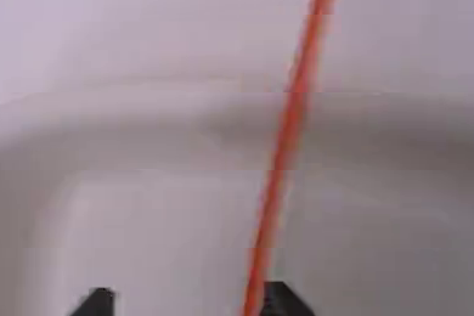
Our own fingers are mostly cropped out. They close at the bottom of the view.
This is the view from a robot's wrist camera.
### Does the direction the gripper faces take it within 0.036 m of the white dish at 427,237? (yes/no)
No.

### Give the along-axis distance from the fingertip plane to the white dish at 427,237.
0.038 m.

